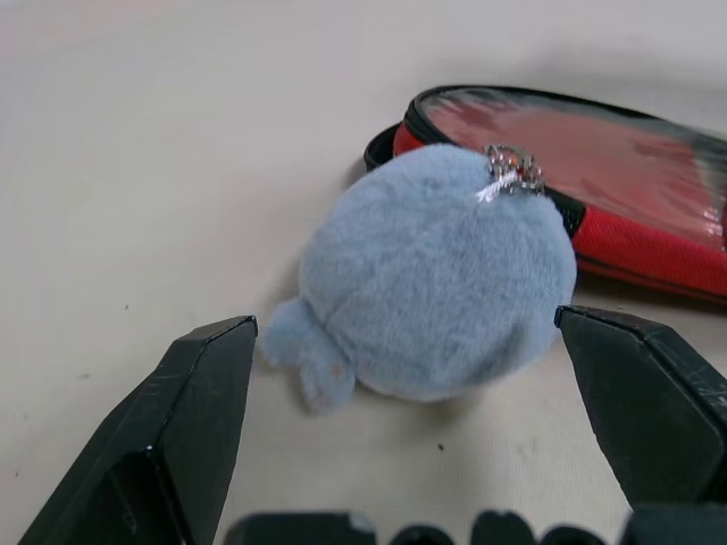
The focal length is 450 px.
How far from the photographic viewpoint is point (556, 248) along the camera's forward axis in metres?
0.107

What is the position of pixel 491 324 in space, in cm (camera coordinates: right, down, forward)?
(3.3, 1.3, 11.7)

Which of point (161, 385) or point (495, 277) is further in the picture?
point (495, 277)

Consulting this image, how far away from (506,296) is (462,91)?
0.528ft

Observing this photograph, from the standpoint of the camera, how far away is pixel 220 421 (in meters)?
0.079

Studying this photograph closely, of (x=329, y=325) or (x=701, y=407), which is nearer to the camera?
(x=701, y=407)

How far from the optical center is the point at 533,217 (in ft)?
0.349

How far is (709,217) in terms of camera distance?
0.176 meters

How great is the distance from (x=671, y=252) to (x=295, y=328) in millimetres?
128

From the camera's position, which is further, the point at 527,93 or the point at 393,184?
the point at 527,93

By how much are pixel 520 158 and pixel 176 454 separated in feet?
0.326

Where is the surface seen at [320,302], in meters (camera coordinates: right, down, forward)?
(-0.012, 0.008, 0.125)

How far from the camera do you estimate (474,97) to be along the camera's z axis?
22.7cm

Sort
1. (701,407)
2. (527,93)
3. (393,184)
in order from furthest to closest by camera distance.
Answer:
(527,93) → (393,184) → (701,407)

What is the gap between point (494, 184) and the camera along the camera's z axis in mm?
107

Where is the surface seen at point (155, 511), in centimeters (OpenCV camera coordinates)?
(-2.9, 3.3, 6.1)

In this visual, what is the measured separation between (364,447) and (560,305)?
66 millimetres

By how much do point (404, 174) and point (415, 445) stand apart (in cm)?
7.7

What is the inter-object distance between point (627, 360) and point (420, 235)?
0.175 feet

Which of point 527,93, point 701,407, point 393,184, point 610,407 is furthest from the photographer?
point 527,93

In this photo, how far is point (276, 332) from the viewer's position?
134mm

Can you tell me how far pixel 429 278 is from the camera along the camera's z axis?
0.112 metres

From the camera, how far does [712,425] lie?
6.0 cm
